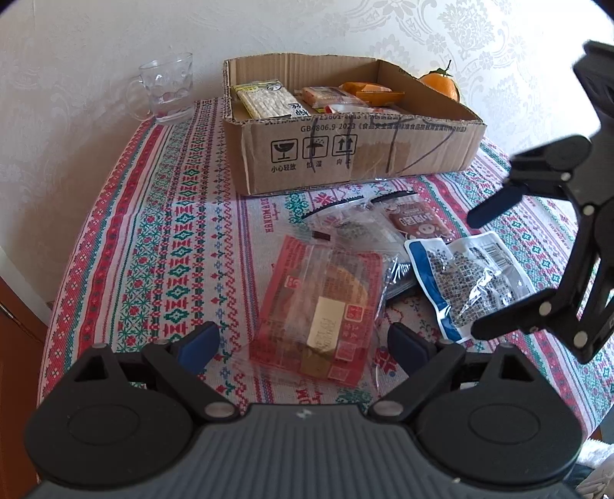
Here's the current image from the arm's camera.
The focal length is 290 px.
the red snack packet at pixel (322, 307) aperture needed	5.9 centimetres
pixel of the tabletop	(154, 238)
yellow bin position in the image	not in the image
